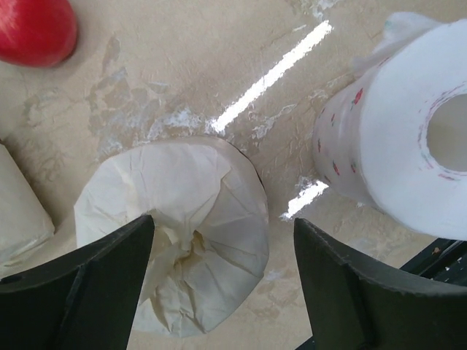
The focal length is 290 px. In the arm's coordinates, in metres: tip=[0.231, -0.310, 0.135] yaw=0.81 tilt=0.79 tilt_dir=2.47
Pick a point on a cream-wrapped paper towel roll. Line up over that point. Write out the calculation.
Cream-wrapped paper towel roll: at (201, 192)
Going straight down, the gripper lands at: (222, 224)
Offset right in the image ≈ -0.010 m
Offset up in the image ≈ 0.017 m
Image right, in the arm's axes = (cos(yaw), sin(yaw)) = (cos(0.81), sin(0.81)) = (0.689, 0.724)
Image up, in the arm's axes = (-sin(yaw), cos(yaw)) = (-0.724, 0.689)
Move = offset right × image right + offset up × image up = -0.010 × (0.689, 0.724) + 0.017 × (-0.724, 0.689) = (-0.019, 0.004) m
Target = tip + move = (0.231, -0.310) + (-0.019, 0.004) = (0.212, -0.306) m
Length of the move = √((-0.019)² + 0.004²) = 0.019 m
Lined up already (within 0.02 m)? 0.019 < 0.02, so yes
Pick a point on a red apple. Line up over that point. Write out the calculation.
Red apple: at (38, 28)
Going straight down, the gripper lands at: (222, 224)
Offset right in the image ≈ -0.147 m
Offset up in the image ≈ 0.132 m
Image right, in the arm's axes = (cos(yaw), sin(yaw)) = (cos(0.81), sin(0.81)) = (0.689, 0.724)
Image up, in the arm's axes = (-sin(yaw), cos(yaw)) = (-0.724, 0.689)
Move = offset right × image right + offset up × image up = -0.147 × (0.689, 0.724) + 0.132 × (-0.724, 0.689) = (-0.197, -0.015) m
Target = tip + move = (0.231, -0.310) + (-0.197, -0.015) = (0.034, -0.325) m
Length of the move = √((-0.197)² + (-0.015)²) = 0.198 m
Lined up already (within 0.02 m)? 0.198 ≥ 0.02, so no
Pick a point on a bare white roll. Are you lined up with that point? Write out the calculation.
Bare white roll: at (390, 135)
Going straight down, the gripper lands at: (222, 224)
Offset right in the image ≈ 0.083 m
Offset up in the image ≈ 0.046 m
Image right, in the arm's axes = (cos(yaw), sin(yaw)) = (cos(0.81), sin(0.81)) = (0.689, 0.724)
Image up, in the arm's axes = (-sin(yaw), cos(yaw)) = (-0.724, 0.689)
Move = offset right × image right + offset up × image up = 0.083 × (0.689, 0.724) + 0.046 × (-0.724, 0.689) = (0.024, 0.092) m
Target = tip + move = (0.231, -0.310) + (0.024, 0.092) = (0.255, -0.218) m
Length of the move = √(0.024² + 0.092²) = 0.095 m
Lined up (within 0.02 m)? 0.095 ≥ 0.02, so no
